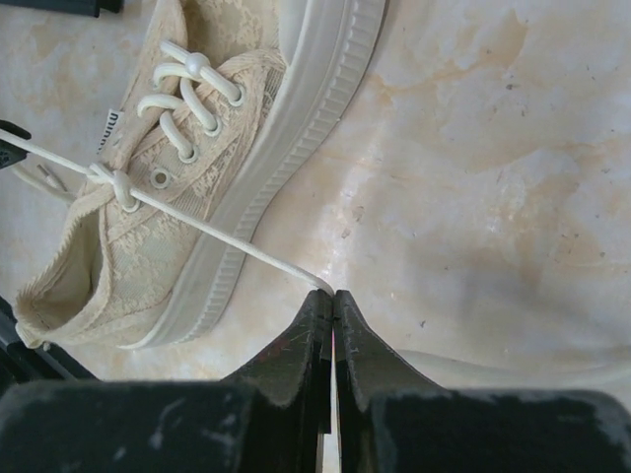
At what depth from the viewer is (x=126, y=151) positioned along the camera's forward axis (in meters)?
0.180

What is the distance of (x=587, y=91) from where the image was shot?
0.145 meters

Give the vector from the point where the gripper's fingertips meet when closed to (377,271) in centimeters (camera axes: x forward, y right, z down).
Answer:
(5.0, 2.3, -0.5)

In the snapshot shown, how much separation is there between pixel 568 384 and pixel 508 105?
11.0 cm

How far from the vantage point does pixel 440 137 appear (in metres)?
0.177

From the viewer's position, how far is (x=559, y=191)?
0.153 metres

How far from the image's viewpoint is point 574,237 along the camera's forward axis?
5.95 inches

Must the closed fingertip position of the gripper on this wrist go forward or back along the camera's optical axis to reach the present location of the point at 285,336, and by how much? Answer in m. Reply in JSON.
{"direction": "back", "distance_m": 0.049}

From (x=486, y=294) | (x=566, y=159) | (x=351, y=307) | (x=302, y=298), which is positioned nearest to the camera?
(x=351, y=307)

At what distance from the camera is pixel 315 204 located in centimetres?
21.5

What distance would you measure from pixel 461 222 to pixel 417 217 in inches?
0.77

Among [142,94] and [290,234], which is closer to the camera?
[142,94]

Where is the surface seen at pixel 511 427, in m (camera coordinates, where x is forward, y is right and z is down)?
(0.030, 0.014, 0.014)

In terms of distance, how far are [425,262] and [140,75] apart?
0.153 meters

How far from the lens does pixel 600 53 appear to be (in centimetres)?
14.2

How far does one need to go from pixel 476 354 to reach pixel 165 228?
14.3cm

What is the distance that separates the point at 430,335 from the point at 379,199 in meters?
0.066

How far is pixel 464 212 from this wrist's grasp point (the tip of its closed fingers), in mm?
69

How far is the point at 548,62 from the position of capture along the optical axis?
0.151m

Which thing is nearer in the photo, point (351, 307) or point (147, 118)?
point (351, 307)

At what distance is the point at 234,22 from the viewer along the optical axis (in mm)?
185

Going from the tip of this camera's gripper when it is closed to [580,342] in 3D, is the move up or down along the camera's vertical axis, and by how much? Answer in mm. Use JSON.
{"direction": "down", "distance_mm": 18}

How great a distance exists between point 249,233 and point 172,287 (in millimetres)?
47

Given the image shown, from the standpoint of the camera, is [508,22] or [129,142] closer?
[508,22]

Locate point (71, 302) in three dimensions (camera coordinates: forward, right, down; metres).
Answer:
(0.218, -0.120, 0.033)

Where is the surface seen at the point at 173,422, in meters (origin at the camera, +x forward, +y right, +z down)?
(0.032, -0.011, 0.014)

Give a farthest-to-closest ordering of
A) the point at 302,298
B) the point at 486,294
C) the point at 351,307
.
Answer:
the point at 302,298 → the point at 486,294 → the point at 351,307
